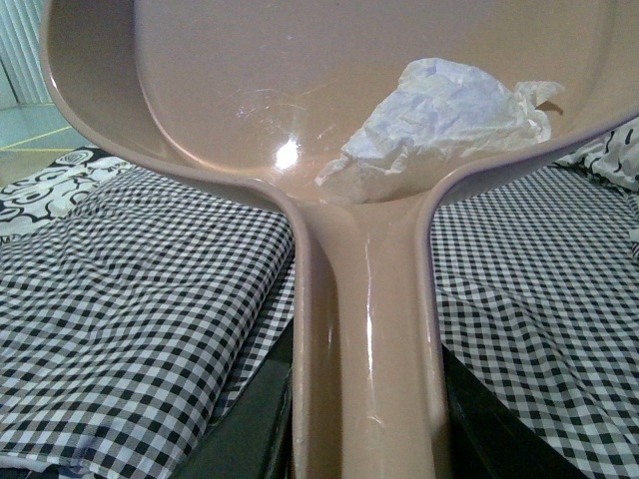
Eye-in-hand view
What's the camera's distance to pixel <20, 270>?
=> 58.5 centimeters.
What depth does the camera see the beige-pink dustpan located at <231, 90> at?
=> 17.8 centimeters.
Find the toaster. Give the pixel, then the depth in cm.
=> Can't see any toaster.
